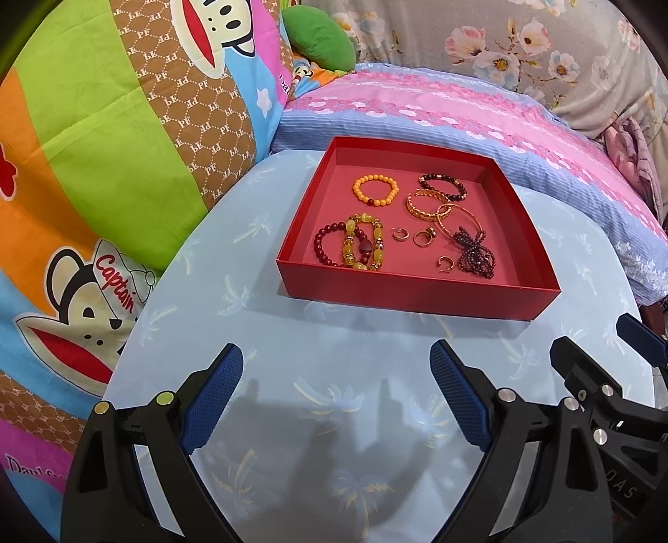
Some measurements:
How much farther off is the spot at (500,221) than the spot at (117,292)? I need it in centimetres. 5.0 cm
How far from the camera would you say the spot at (393,209) is? I need it in centimetres. 29.2 cm
Quick one: depth of the spot at (363,191)? I need it in centimetres. 31.5 cm
How far into the scene is the spot at (211,234), counting from the camera? I need it in centimetres. 27.5 cm
Estimate the camera's range to the spot at (442,77). I need it in centimetres. 74.7 cm
The spot at (371,154) is how far from the camera? I need it in centimetres. 33.5 cm
